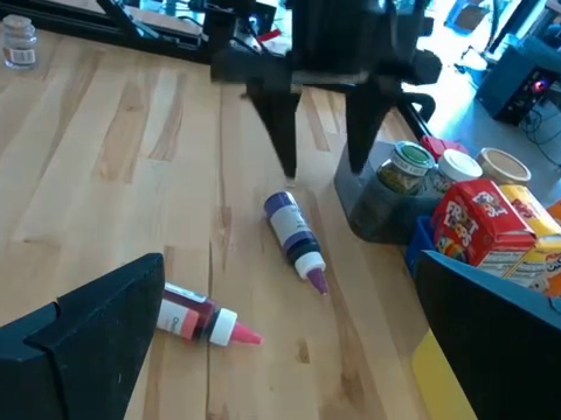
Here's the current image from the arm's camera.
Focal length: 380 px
Q1. Give me the range from the camera to pixel (517, 114). [millimetres] Roughly is fine. Don't use digits.
A1. Three thousand three hundred twenty-four millimetres

Q2. Give me the range from the camera to pixel (5, 194). [millimetres] Roughly is fine. Don't use digits.
A2. Three hundred forty-nine millimetres

Q3. Give me the range from the camera to pixel (0, 153). [millimetres] Roughly is fine. Don't use digits.
A3. Three hundred eighty-one millimetres

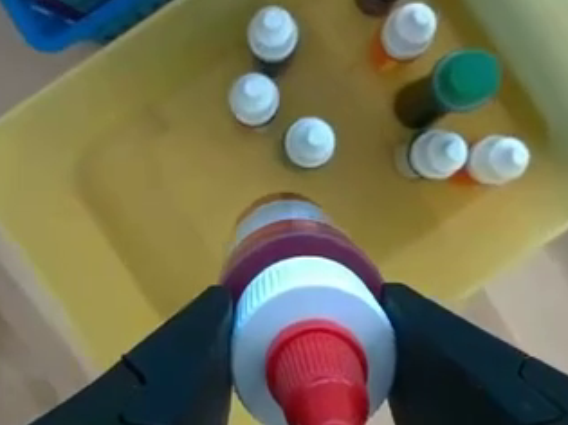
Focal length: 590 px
Q4. Give me the range from the camera to pixel (280, 45). [millimetres] Roughly is fine. Don't use digits.
A4. Two hundred six millimetres

Q5. Give me the range from the camera to pixel (271, 290). [millimetres] Roughly is fine. Don't use digits.
A5. Ninety-two millimetres

Q6. Give me the range from the camera to pixel (482, 298). [millimetres] Roughly is fine. Don't use digits.
A6. Two hundred fifty-two millimetres

